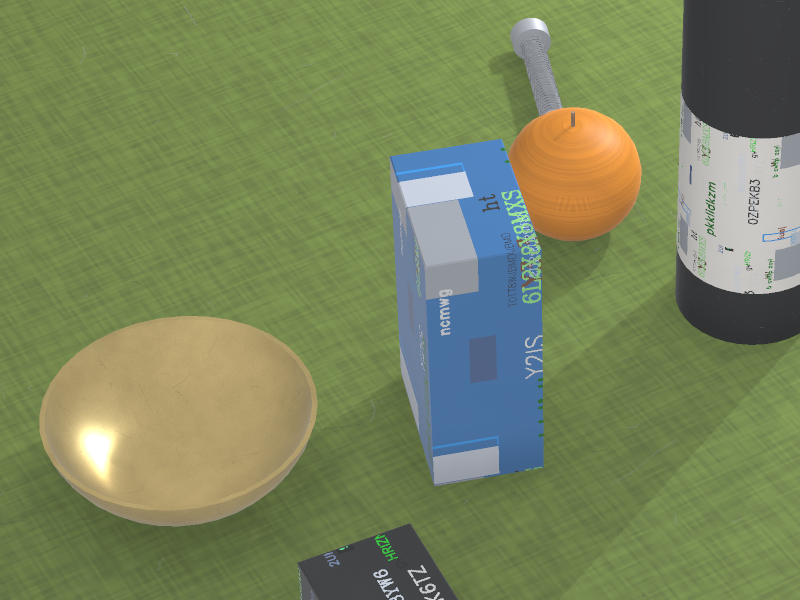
camera range to the box near x=469, y=310 - 5 ft.
the bolt near x=537, y=62 camera depth - 6 ft.
the bowl near x=179, y=419 depth value - 6 ft.
measured depth of pixel x=272, y=390 - 6 ft.
depth of pixel x=396, y=248 - 6 ft.
